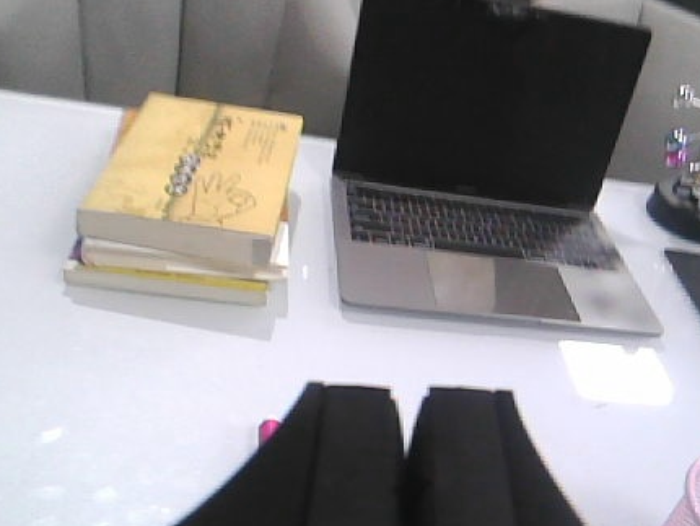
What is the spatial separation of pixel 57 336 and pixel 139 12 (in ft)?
2.051

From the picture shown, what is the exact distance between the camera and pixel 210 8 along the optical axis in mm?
1100

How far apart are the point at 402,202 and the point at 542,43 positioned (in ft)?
0.692

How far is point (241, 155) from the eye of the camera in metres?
0.709

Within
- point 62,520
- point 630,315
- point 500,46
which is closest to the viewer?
point 62,520

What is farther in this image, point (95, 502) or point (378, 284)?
point (378, 284)

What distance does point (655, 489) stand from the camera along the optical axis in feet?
1.881

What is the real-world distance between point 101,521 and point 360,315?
0.880ft

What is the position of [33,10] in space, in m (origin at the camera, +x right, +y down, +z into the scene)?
(-0.372, -0.298, 0.983)

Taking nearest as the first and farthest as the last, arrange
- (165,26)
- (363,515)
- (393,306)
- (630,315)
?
(363,515), (393,306), (630,315), (165,26)

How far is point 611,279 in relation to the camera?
771mm

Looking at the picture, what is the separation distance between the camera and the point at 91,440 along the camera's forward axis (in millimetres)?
521

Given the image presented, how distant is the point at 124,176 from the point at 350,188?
0.785 ft

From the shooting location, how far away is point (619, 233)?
87.2 cm

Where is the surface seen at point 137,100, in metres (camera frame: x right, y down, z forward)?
(-0.288, -0.222, 1.120)

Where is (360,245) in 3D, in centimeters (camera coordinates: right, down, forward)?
(1.0, -1.7, 73.6)

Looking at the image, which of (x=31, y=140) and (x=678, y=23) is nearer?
(x=31, y=140)

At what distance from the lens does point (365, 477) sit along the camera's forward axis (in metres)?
0.092

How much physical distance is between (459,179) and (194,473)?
0.452 m

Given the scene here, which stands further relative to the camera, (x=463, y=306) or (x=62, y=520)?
(x=463, y=306)

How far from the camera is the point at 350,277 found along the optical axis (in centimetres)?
69.3

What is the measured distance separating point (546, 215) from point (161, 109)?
405mm

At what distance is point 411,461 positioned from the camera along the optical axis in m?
0.100
